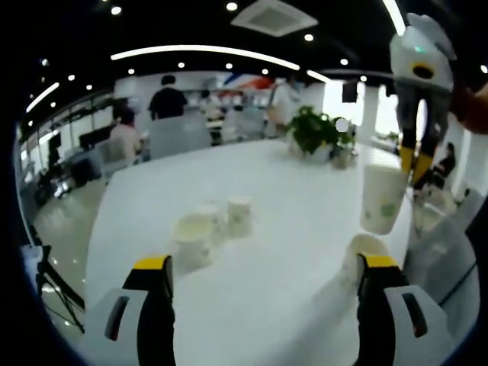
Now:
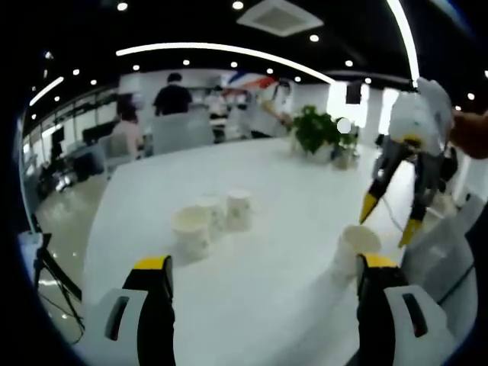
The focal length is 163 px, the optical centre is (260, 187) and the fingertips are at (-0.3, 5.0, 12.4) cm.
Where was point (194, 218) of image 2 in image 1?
[196, 226]
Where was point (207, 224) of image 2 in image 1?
[209, 232]
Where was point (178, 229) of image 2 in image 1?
[180, 238]
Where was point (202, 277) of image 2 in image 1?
[205, 285]
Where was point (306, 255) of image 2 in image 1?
[309, 260]
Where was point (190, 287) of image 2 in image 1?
[193, 296]
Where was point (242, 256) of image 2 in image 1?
[244, 263]
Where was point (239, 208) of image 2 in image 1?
[240, 214]
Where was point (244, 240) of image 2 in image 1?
[246, 246]
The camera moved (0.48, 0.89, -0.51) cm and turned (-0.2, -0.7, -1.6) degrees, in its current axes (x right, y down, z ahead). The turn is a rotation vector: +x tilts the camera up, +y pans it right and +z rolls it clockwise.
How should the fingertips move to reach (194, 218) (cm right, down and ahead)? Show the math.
Match in image 1: (196, 226)
Lens distortion: small
Corrected for the turn = (196, 226) rotated by (0.2, 0.7, 1.6) degrees = (197, 223)
Disparity in y = 223 - 218 = 5 px, too small to triangulate
Depth ≈ 26.8 cm
Right of the camera ≈ -11.6 cm
Down from the camera ≈ 5.5 cm
From the fingertips = (right, down, depth) - fingertips = (-11.6, 5.5, 26.8) - (-0.3, 5.0, 12.4) = (-11.3, 0.5, 14.4) cm
Between the fingers? no
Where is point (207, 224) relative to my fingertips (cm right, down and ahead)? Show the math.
Match in image 1: (209, 232)
Lens distortion: small
Corrected for the turn = (209, 232) rotated by (0.2, 0.7, 1.6) degrees = (210, 230)
Disparity in y = 230 - 224 = 6 px, too small to triangulate
Depth ≈ 26.3 cm
Right of the camera ≈ -9.0 cm
Down from the camera ≈ 6.3 cm
From the fingertips = (right, down, depth) - fingertips = (-9.0, 6.3, 26.3) - (-0.3, 5.0, 12.4) = (-8.7, 1.3, 13.9) cm
Between the fingers? no
